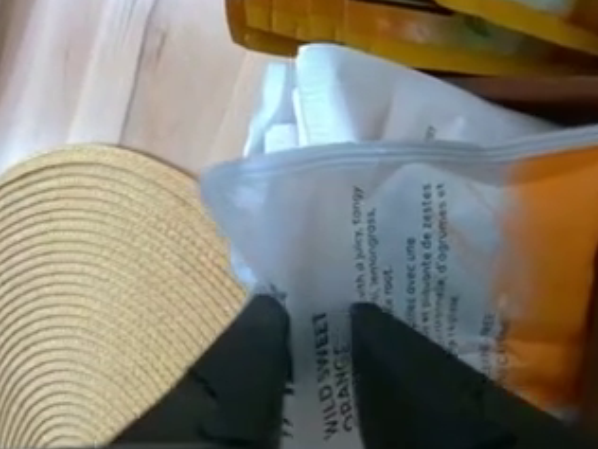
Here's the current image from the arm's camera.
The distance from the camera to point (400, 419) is 0.08m.
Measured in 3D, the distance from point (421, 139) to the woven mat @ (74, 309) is 0.23m.
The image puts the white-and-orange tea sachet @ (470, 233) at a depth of 0.11m.
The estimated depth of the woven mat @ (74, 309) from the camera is 0.29m.
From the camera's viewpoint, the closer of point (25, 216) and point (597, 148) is point (597, 148).
